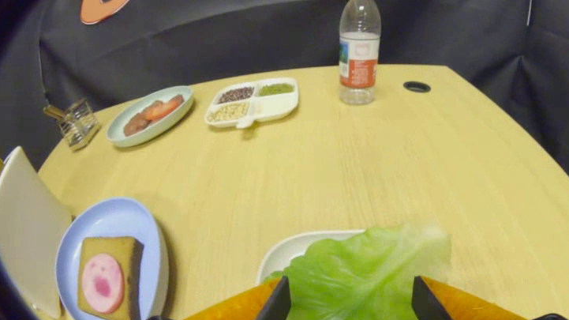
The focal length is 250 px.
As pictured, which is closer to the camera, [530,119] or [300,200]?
[300,200]

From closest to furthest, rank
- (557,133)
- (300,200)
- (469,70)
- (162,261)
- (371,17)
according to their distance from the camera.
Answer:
(162,261) → (300,200) → (371,17) → (557,133) → (469,70)

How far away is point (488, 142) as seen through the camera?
27.9cm

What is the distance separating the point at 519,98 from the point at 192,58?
3.442ft

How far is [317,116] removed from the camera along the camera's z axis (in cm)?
40.5

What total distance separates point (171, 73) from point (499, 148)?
2.788 feet

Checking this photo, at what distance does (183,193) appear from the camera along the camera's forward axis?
30.8cm

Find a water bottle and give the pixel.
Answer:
[359,46]

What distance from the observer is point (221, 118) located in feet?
1.365

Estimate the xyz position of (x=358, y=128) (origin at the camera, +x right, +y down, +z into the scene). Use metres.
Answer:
(0.107, -0.054, 0.359)

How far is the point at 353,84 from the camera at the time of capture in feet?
1.282

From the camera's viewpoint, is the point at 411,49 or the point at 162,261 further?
the point at 411,49

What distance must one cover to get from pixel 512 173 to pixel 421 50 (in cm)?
59.8

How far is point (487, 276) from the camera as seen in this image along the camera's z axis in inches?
5.65

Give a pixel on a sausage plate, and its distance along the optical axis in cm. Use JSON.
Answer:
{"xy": [151, 115], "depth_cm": 46.6}

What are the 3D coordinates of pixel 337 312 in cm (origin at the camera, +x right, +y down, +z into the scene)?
(2.5, 10.8, 12.9)

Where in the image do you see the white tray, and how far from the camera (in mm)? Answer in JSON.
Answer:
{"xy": [289, 251], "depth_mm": 212}

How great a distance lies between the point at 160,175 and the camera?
0.344 m

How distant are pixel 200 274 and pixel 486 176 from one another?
34.3 centimetres

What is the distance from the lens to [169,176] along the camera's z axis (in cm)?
33.9

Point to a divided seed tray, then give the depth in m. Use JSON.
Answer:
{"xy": [252, 101], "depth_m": 0.445}
